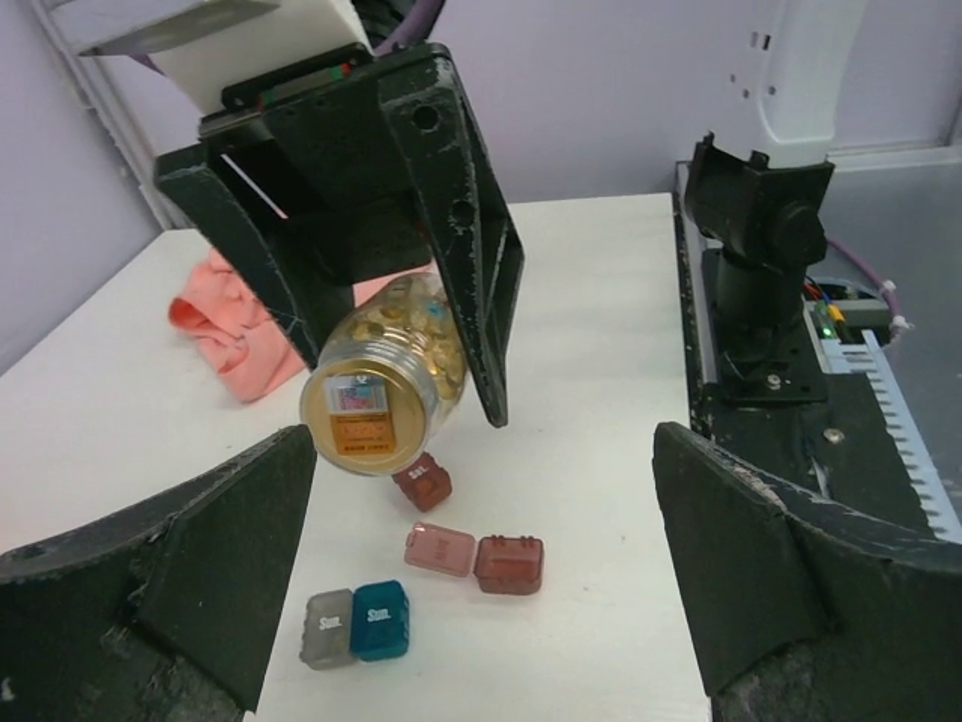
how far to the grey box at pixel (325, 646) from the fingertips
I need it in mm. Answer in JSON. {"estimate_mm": 233}
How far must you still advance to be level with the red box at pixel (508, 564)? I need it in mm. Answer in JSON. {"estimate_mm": 43}
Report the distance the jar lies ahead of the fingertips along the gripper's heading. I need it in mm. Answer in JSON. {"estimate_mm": 21}
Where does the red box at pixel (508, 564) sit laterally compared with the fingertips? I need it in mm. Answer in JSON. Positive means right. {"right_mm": 13}
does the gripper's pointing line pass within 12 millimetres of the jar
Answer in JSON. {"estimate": false}
